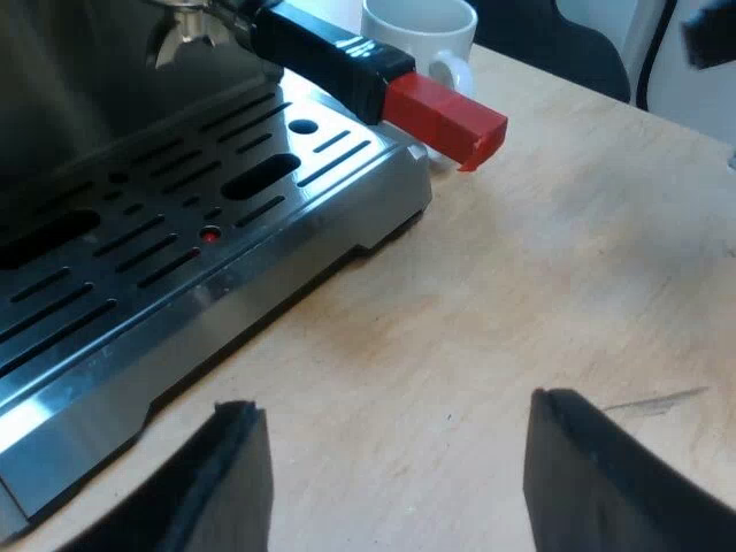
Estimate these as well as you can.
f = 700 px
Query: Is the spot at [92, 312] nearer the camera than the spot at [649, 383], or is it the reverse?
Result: spot at [92, 312]
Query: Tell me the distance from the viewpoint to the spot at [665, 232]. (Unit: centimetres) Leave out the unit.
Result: 49.1
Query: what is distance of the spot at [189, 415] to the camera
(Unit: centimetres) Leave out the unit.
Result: 34.0
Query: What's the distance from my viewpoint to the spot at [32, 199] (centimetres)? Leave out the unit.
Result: 35.6
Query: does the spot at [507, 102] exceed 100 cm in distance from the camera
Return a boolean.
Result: false
